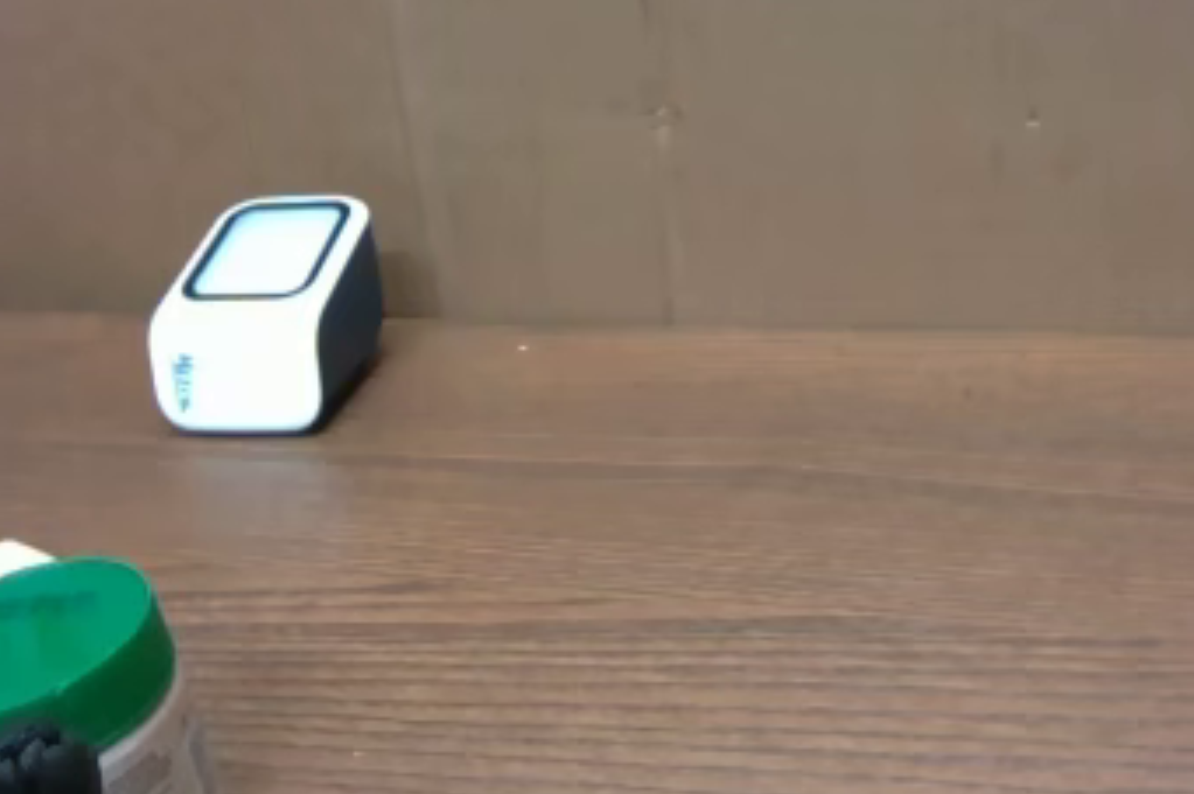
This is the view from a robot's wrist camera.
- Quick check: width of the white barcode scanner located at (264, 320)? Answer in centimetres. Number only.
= 11.1
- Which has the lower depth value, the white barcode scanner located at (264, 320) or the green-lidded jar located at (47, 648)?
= green-lidded jar
